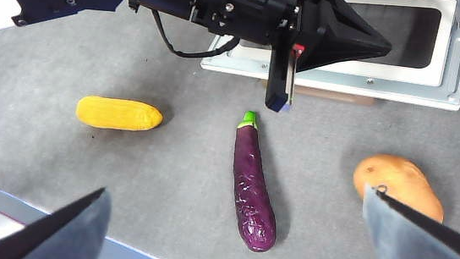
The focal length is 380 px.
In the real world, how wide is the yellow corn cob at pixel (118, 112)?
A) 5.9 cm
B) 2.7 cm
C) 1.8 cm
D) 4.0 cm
D
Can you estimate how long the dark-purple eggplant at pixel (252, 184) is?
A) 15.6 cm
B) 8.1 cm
A
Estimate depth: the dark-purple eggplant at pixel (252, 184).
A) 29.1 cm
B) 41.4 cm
B
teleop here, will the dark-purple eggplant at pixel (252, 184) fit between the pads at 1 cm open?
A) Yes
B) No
B
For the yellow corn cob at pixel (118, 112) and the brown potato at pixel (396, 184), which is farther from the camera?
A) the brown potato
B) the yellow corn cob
B
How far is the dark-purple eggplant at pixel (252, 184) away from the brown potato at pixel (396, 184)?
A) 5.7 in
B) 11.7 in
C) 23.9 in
A
